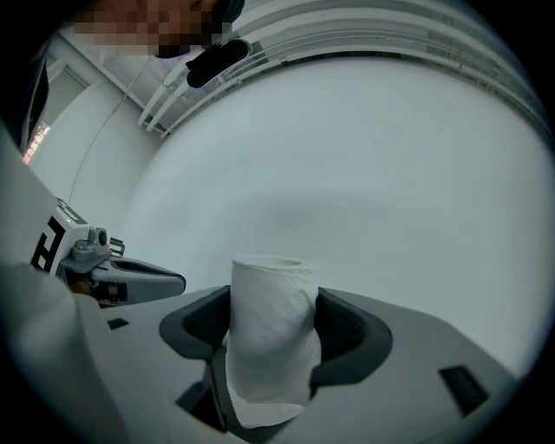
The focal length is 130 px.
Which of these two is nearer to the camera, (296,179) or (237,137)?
(296,179)

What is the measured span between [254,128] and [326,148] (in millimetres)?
241

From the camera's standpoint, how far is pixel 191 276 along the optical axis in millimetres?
218

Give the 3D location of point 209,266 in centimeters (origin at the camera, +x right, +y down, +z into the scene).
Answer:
(-12.0, 7.8, 20.9)

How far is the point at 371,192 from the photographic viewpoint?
6.02 inches

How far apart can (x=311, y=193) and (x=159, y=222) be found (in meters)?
0.485

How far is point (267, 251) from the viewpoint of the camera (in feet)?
0.587

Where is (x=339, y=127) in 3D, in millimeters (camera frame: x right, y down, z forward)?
(124, -190, 215)

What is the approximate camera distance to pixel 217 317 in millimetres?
78

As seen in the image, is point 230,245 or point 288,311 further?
point 230,245

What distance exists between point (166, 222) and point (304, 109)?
51.4 centimetres

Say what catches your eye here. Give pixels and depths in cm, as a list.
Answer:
- roll [271, 334]: 7.5 cm

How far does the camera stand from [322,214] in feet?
0.554

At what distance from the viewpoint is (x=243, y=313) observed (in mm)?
82

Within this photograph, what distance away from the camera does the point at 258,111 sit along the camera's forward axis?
380 mm

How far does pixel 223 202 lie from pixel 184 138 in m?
0.876

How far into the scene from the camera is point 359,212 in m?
0.151

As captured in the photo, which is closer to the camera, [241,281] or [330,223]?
[241,281]
